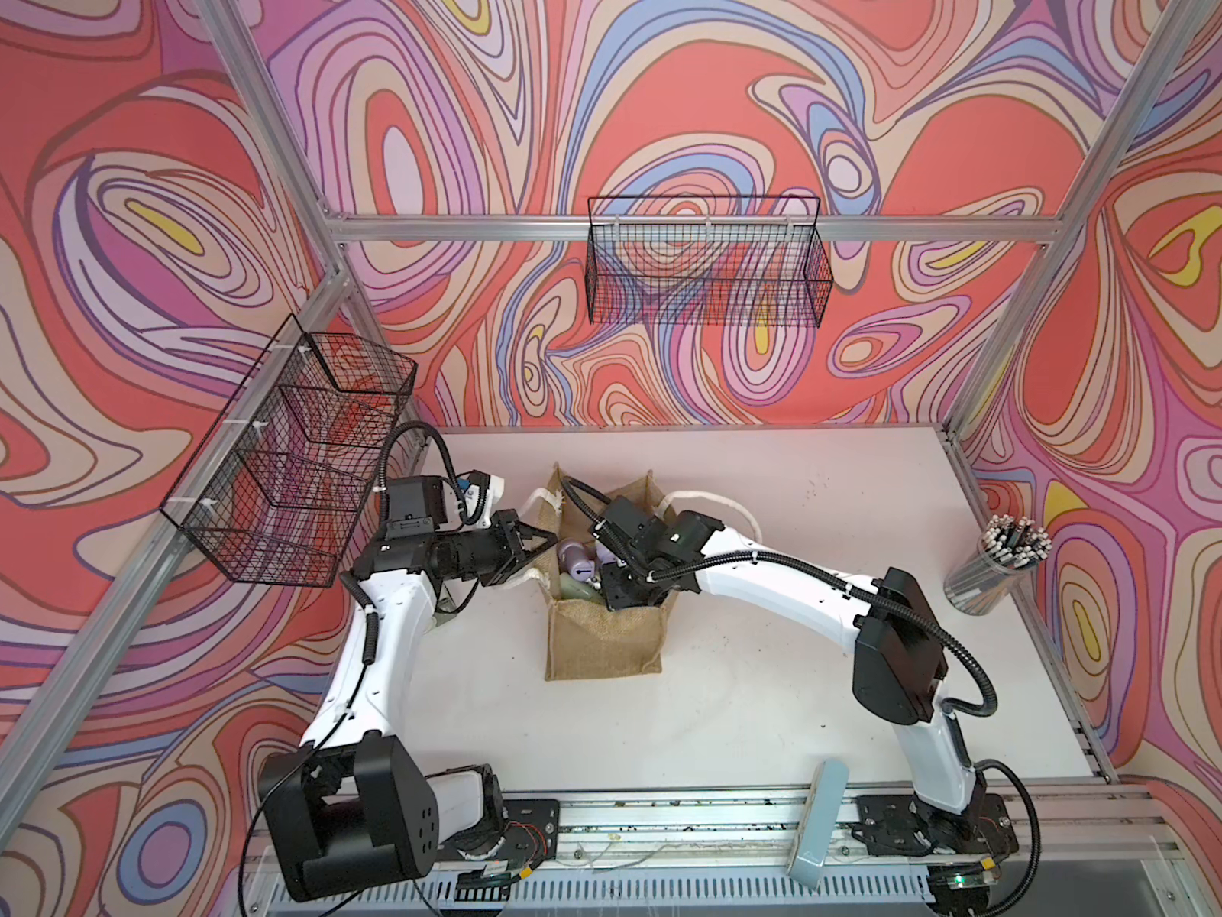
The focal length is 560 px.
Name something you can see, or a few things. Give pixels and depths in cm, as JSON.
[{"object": "cup of pens", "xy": [1008, 550], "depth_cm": 82.3}, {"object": "grey blue bar", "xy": [826, 802], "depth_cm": 73.2}, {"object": "small green white device", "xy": [437, 618], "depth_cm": 92.2}]
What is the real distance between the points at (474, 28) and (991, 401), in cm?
109.3
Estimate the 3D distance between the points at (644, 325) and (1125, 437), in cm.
78.5
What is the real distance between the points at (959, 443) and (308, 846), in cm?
131.1
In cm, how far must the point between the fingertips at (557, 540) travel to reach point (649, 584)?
21.1
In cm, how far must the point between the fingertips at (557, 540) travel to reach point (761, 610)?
32.5
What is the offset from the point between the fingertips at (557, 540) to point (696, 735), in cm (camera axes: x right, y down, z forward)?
19.8, 29.8, 5.5
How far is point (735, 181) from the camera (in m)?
0.89
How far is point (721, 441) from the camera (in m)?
1.25
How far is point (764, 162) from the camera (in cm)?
86.3
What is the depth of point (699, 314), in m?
1.07
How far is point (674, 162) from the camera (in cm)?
85.5
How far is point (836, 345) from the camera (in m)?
1.12
